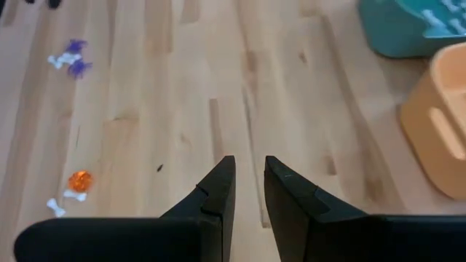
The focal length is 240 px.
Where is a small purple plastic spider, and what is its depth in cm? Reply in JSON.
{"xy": [76, 69], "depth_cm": 32.5}
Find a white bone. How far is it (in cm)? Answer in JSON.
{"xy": [59, 211], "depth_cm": 25.6}
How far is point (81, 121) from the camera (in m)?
0.297
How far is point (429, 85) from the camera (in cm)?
20.5
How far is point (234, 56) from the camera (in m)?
0.317
